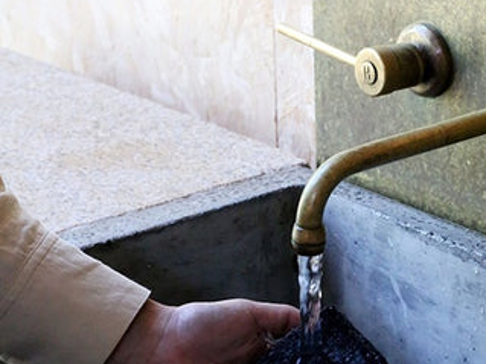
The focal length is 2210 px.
which is deeper the brass valve handle at pixel x=393, y=61 or point x=179, y=108
Answer: point x=179, y=108
please estimate depth for point x=406, y=277
(Unit: m) Leave out the unit.
Answer: 1.64
Any idea how far the brass valve handle at pixel x=393, y=61 is from point x=32, y=131 in m? Leave out the unit.
Answer: 0.44
i need the depth for point x=418, y=247
(Unit: m) Leave out the unit.
Answer: 1.62
Measure how far point x=418, y=247 and point x=406, y=277 are from each other. (Unit: m) Leave out the unit.
Answer: 0.03
Camera distance of point x=32, y=131 in m? Leave out the unit.
Answer: 1.85
